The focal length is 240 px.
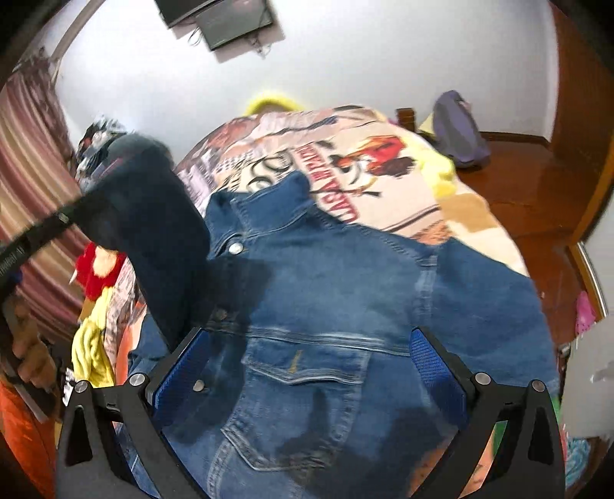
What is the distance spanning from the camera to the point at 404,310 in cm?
22.5

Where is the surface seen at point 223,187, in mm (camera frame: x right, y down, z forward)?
(-190, -159, 479)

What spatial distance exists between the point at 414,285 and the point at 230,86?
1.517m

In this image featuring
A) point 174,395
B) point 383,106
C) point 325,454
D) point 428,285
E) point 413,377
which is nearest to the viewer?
point 174,395

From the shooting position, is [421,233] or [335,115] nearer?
[421,233]

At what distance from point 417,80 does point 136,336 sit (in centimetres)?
170.2

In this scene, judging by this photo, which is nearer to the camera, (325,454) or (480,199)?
(325,454)

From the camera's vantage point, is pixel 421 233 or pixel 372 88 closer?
pixel 421 233

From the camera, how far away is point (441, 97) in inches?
38.82

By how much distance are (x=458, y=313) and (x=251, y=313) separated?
9.22 inches

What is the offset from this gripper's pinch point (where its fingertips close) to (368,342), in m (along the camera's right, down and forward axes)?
(0.059, 0.047, 0.095)

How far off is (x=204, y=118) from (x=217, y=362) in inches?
62.93

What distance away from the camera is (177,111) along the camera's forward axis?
119.6cm

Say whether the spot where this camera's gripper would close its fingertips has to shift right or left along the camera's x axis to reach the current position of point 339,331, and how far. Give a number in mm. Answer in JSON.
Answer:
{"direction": "right", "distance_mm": 30}

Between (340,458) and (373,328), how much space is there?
5.30 inches

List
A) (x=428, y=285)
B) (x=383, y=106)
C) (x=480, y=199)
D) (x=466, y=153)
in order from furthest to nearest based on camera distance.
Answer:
(x=383, y=106)
(x=466, y=153)
(x=480, y=199)
(x=428, y=285)

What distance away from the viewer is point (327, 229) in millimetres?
322

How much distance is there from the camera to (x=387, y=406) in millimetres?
172

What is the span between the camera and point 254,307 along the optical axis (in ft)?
0.945

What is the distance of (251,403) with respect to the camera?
206 millimetres

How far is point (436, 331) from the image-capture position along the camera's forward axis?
191 millimetres

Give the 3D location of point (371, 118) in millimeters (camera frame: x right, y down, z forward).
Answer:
(175, -397, 562)

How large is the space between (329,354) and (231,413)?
0.121m

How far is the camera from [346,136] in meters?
0.483

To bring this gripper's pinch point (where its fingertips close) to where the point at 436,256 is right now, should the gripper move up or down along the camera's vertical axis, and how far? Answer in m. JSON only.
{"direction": "up", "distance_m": 0.040}

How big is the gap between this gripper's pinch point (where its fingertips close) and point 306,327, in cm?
12.9

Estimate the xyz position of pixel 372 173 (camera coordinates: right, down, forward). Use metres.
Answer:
(0.110, -0.152, 0.387)
